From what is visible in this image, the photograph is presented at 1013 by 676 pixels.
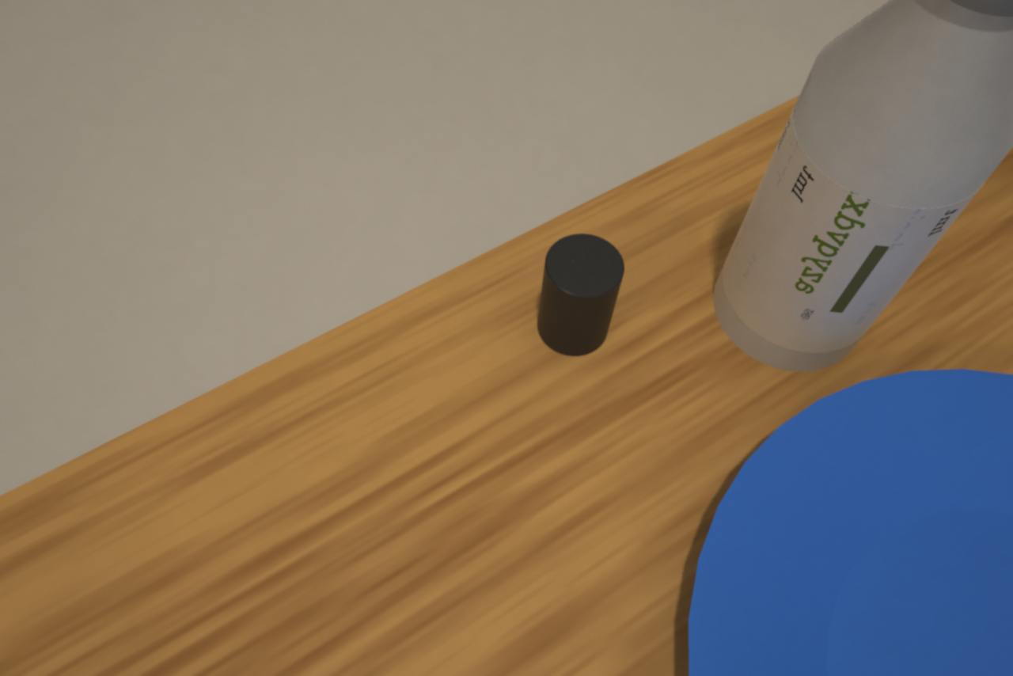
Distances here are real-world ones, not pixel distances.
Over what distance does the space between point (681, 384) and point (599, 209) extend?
93 millimetres

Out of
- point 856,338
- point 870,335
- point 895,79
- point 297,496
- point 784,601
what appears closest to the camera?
point 895,79

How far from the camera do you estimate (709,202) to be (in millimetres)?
364

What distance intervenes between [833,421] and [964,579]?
0.220ft

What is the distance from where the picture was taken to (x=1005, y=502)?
0.286m

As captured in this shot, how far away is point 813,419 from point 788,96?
0.197 meters

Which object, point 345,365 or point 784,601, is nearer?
point 784,601

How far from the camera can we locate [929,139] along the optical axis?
0.217m

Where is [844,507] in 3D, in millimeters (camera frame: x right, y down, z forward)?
(119, 60, 279)

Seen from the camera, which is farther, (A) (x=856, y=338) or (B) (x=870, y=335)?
(B) (x=870, y=335)

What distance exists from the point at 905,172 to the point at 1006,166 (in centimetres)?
20.7

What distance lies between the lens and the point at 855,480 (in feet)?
0.927

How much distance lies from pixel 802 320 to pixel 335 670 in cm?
20.1

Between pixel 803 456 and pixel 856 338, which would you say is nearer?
pixel 803 456

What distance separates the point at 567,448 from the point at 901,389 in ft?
0.409

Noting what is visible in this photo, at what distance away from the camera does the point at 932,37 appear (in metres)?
0.207

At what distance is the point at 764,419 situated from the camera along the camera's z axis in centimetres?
30.6

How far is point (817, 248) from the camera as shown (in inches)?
10.24

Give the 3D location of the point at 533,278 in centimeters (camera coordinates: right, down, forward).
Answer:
(1.1, -2.5, 33.8)

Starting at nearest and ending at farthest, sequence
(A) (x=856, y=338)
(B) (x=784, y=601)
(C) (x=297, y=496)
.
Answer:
(B) (x=784, y=601), (C) (x=297, y=496), (A) (x=856, y=338)

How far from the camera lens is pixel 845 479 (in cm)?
28.2

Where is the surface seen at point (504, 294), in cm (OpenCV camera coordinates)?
(-0.1, -1.8, 33.2)

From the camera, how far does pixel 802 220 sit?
258mm
